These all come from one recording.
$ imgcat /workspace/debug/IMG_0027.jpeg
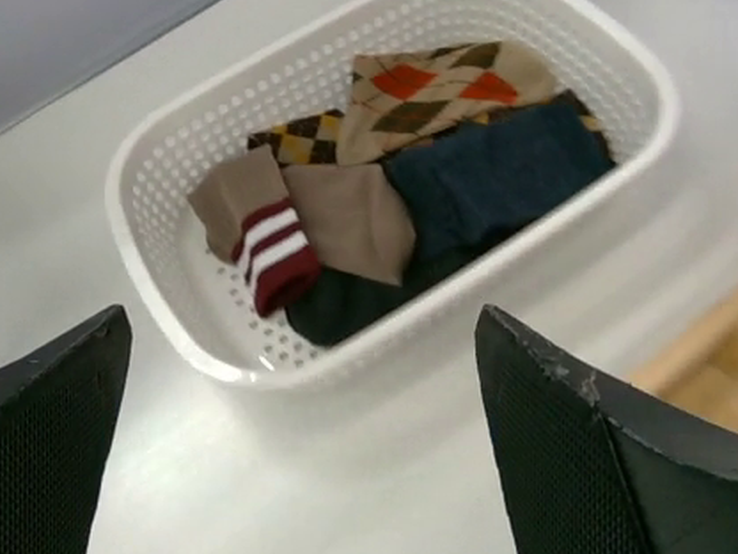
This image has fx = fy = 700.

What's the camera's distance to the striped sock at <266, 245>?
46.7cm
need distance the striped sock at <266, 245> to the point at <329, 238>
4.3cm
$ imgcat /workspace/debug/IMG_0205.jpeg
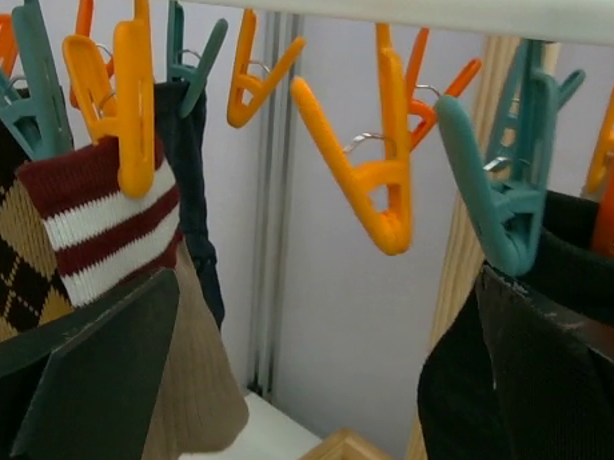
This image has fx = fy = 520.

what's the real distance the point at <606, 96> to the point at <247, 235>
42.6cm
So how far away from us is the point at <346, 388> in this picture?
65.4cm
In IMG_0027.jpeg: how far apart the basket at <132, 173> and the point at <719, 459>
44.9cm
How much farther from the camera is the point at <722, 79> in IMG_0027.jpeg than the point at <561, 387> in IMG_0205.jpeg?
45.0cm
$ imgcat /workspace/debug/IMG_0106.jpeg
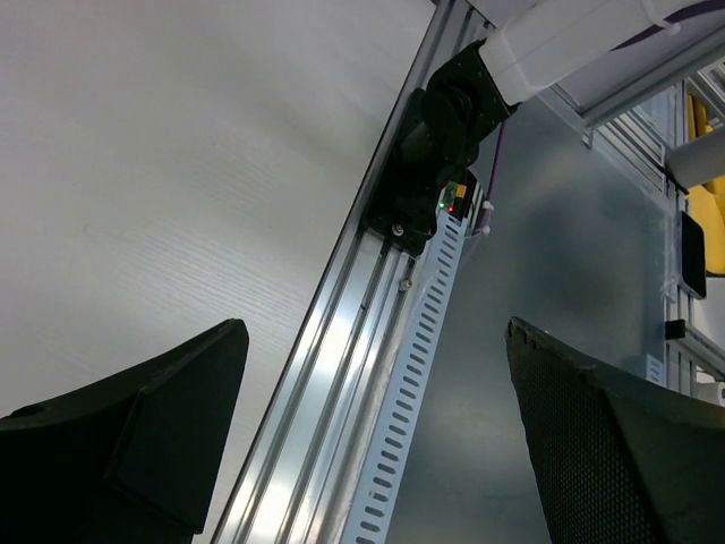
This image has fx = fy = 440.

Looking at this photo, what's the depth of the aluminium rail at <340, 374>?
36.7cm
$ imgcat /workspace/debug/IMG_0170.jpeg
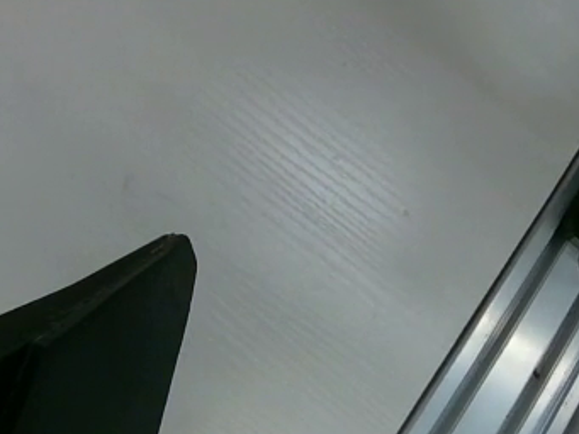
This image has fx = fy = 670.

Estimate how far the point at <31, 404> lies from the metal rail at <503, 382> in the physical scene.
27.9cm
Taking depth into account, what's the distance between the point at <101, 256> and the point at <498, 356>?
19.4cm
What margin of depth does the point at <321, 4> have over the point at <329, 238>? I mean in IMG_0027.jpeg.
16.4cm
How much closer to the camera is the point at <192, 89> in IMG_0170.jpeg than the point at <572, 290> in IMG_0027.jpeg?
16.0cm
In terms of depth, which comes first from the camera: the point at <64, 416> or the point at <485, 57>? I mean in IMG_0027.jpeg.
the point at <64, 416>
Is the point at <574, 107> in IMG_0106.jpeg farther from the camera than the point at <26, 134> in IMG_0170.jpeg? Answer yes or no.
yes
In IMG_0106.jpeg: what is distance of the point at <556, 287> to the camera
54.6cm
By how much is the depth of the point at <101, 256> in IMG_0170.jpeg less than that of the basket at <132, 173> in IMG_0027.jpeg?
17.1cm
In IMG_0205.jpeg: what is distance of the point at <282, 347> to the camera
72.1cm
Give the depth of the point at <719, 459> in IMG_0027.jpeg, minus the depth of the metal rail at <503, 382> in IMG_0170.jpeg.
-24.7cm
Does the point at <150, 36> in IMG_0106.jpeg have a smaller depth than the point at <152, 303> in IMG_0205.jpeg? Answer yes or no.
no
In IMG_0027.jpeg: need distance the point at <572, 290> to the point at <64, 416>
40.9cm
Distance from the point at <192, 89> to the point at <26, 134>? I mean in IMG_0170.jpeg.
7.3cm
